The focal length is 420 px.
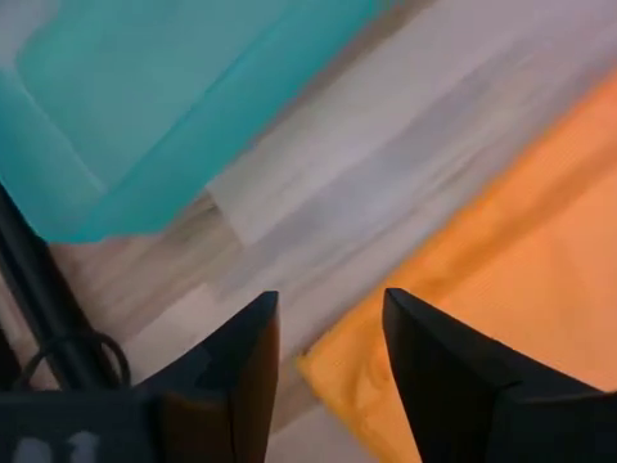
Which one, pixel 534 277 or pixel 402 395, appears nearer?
pixel 402 395

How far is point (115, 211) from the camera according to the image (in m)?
0.184

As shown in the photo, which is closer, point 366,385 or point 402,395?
point 402,395

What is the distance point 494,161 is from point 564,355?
3.76 inches

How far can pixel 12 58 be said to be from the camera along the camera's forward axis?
26.6cm

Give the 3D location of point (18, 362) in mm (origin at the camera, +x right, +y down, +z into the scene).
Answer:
(-173, 78, 238)

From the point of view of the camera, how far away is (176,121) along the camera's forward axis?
0.243 meters

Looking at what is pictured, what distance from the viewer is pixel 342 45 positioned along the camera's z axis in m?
0.228

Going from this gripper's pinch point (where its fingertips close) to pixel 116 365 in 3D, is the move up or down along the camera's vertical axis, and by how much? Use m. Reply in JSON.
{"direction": "down", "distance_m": 0.057}

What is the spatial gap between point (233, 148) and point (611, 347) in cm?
20.4

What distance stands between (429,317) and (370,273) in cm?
12.7

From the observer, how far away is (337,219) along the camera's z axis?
21.9cm

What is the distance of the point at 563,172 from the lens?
7.86 inches

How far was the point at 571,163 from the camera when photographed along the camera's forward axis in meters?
0.200

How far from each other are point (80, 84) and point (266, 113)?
13.0cm

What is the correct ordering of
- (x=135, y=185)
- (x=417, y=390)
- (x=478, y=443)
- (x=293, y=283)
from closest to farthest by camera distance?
1. (x=478, y=443)
2. (x=417, y=390)
3. (x=135, y=185)
4. (x=293, y=283)

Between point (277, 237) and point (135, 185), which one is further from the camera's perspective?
point (277, 237)

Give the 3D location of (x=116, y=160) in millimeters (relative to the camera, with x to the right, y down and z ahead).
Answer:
(-117, -43, 247)

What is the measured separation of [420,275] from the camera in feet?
0.680

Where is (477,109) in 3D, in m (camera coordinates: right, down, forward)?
(0.085, -0.061, 0.213)

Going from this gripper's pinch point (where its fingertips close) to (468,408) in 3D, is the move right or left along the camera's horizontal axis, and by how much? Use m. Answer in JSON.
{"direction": "right", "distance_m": 0.019}

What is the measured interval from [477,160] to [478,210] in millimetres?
25

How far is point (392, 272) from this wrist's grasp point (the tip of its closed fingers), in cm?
10.8

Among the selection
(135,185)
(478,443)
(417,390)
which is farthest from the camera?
(135,185)

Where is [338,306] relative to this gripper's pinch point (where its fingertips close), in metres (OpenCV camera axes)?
(0.010, 0.018, 0.104)

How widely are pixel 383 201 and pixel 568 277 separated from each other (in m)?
0.091

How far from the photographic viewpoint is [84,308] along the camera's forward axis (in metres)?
0.241
